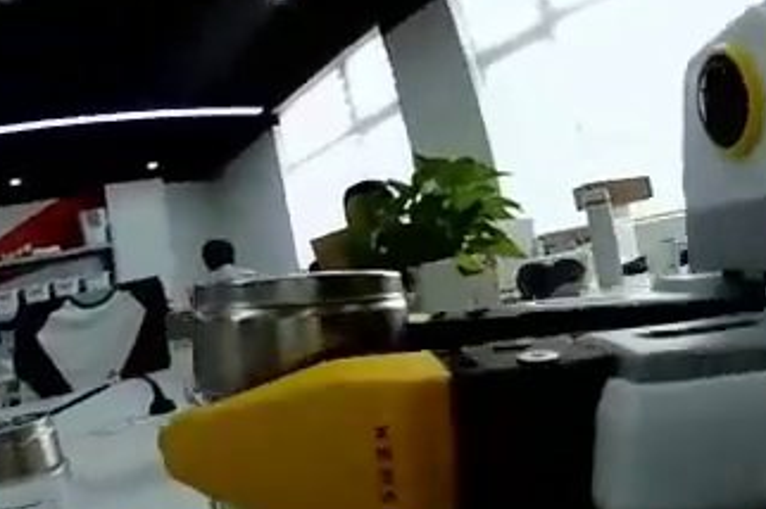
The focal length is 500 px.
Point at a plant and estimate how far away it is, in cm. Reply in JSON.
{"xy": [431, 217], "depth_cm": 99.3}
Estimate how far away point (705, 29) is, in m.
1.469
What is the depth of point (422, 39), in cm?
284.8
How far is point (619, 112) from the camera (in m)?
1.988
